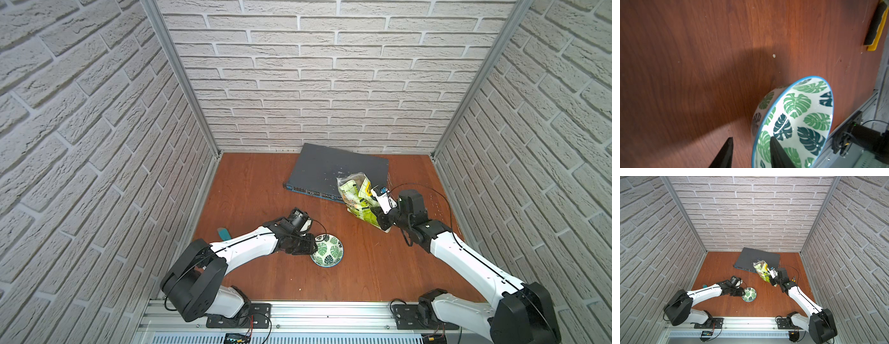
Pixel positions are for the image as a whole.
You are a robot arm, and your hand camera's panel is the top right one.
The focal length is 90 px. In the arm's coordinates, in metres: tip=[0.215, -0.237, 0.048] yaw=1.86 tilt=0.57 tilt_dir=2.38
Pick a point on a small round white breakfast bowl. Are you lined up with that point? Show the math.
Small round white breakfast bowl: at (801, 110)
Going straight down, the gripper lands at: (740, 123)
Gap right in the image ~ 0.088 m
Gap up in the image ~ 0.007 m
Image right, in the arm's axes = (cos(yaw), sin(yaw)) = (cos(1.86), sin(1.86)) = (-0.285, 0.958)
Image up, in the arm's axes = (-sin(yaw), cos(yaw)) = (-0.958, -0.285)
Move = gap right * image right + gap up * image up = 0.088 * (-0.285, 0.958) + 0.007 * (-0.958, -0.285) = (-0.032, 0.082) m
New position = tip + move = (0.215, -0.237) + (-0.032, 0.082) = (0.183, -0.155) m
Length of the move = sqrt((-0.032)**2 + 0.082**2) = 0.088 m
Lined up (within 0.02 m)? 0.088 >= 0.02, so no
